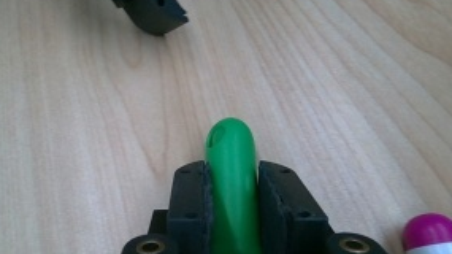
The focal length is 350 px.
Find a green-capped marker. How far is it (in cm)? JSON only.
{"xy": [229, 146], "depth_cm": 9.2}
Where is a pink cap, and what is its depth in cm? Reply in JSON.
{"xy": [432, 229], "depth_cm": 9.8}
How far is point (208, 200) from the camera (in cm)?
8.3
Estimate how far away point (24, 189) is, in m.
0.12
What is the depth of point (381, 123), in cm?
12.6
